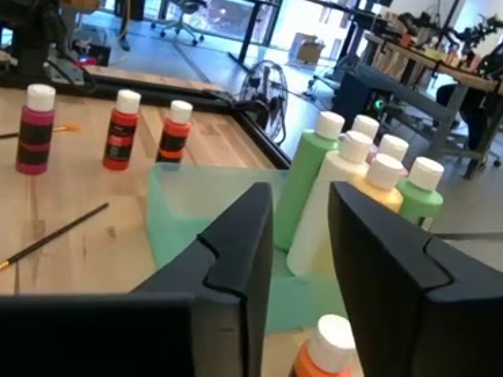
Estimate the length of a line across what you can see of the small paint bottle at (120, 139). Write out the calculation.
True size: about 10.4 cm
Edges: (114, 170), (130, 90)
Size in pixels = sqrt((130 - 114)^2 + (170 - 90)^2) = 82 px
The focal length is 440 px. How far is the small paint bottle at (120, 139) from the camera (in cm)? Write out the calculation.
Depth = focal length * true size / size in pixels = 440 * 10.4 / 82 = 55.8 cm
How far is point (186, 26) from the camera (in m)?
4.89
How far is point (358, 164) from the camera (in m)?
0.42
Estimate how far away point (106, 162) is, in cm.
55.3
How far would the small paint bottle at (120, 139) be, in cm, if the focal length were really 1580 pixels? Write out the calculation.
Depth = focal length * true size / size in pixels = 1580 * 10.4 / 82 = 200.4 cm
